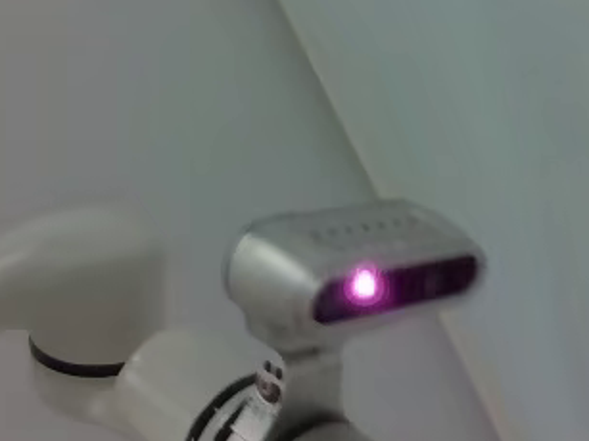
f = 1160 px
What's the depth to the spot at column 100, row 31?
Answer: About 931 mm.
What's the depth to the spot at column 401, row 342?
Answer: About 984 mm.
What's the depth to the spot at column 565, row 18?
Answer: About 763 mm.
What's the depth to the spot at column 578, row 163?
Answer: About 800 mm.
